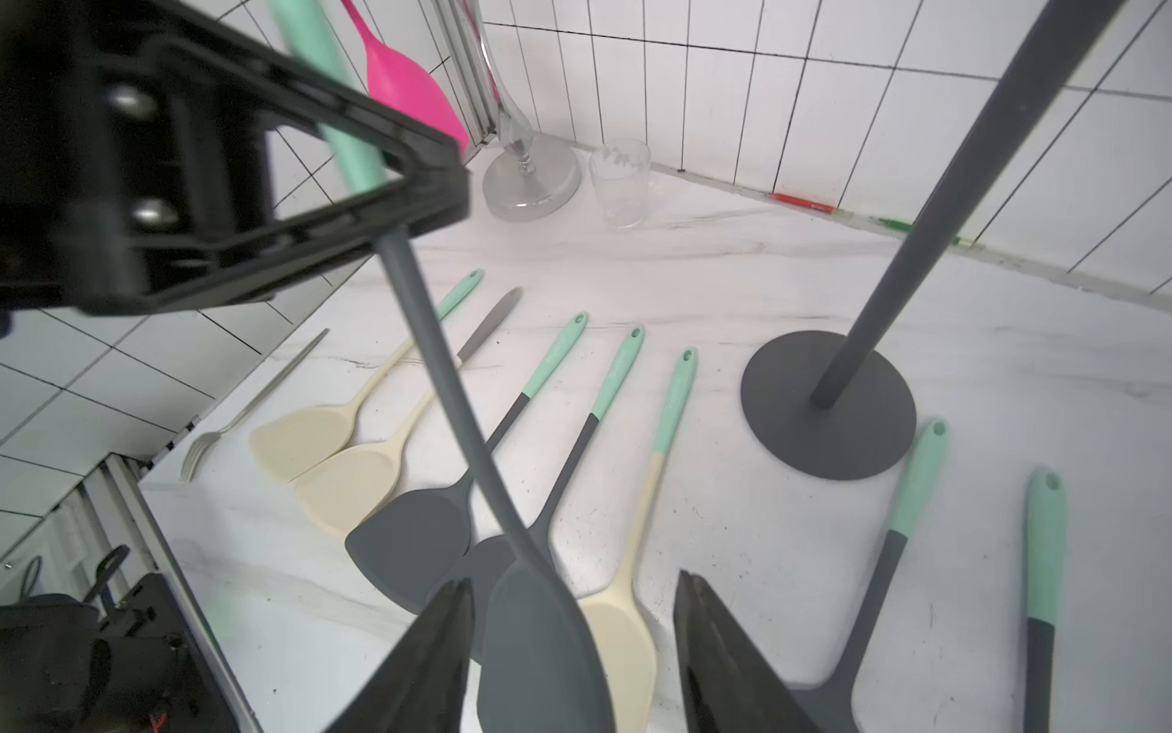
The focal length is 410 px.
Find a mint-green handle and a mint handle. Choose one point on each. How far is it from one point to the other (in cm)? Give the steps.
Mint-green handle: at (632, 342), depth: about 44.2 cm
Mint handle: at (575, 327), depth: about 46.7 cm
Gap in the image plane: about 6.3 cm
Depth gap = 46.7 - 44.2 = 2.5 cm
Straight-line distance = sqrt(gap in the image plane^2 + depth gap^2) = sqrt(6.3^2 + 2.5^2) = 6.8 cm
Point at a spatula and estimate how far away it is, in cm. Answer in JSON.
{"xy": [290, 444], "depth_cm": 44.2}
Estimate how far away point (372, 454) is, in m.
0.438
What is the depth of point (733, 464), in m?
0.365
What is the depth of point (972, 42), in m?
0.339
